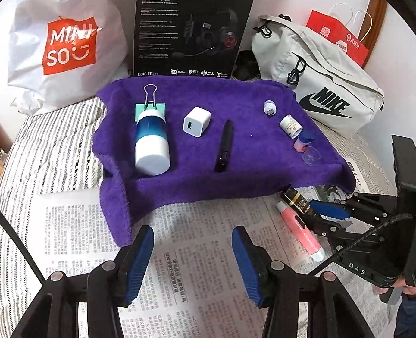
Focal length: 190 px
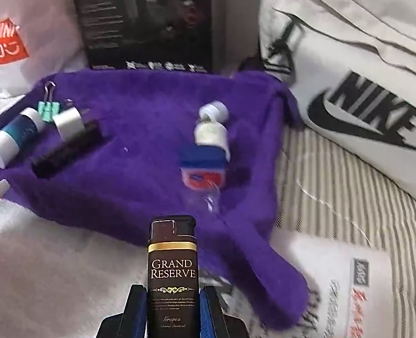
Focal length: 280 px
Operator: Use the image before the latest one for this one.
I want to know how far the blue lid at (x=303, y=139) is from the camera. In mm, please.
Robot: 253
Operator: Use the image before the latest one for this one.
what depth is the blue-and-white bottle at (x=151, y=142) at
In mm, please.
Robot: 176
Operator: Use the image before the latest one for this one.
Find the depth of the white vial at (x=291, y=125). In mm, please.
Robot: 279
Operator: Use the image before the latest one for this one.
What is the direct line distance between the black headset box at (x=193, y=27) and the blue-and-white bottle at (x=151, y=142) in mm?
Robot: 250
